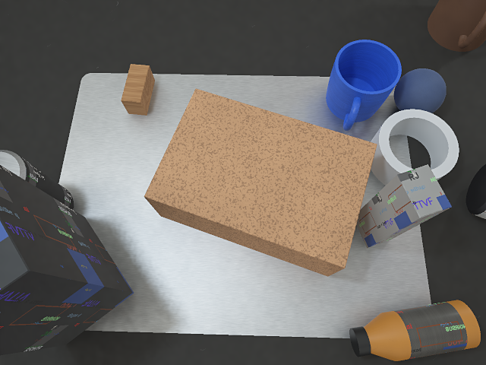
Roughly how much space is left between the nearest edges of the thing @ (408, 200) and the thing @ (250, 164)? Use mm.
10
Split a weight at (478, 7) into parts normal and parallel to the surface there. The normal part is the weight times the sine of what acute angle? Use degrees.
0
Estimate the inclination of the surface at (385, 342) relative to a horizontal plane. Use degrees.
28
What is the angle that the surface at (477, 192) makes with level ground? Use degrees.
90
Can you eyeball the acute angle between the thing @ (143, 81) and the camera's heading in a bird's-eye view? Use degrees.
8
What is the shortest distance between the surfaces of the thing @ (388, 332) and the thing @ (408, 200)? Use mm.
78
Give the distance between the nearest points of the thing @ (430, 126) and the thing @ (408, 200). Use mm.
39
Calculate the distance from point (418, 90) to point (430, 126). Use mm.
50
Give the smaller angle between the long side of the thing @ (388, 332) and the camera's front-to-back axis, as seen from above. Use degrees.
83
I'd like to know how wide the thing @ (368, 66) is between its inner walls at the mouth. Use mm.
79
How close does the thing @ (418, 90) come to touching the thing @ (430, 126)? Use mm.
5
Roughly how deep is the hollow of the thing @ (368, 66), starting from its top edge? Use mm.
73
